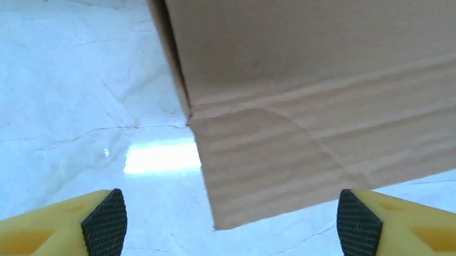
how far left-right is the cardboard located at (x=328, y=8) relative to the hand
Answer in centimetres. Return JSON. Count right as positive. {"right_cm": 4.0}
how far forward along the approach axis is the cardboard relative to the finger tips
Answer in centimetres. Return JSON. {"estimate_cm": 6.5}
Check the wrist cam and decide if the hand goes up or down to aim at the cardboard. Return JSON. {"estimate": "up"}
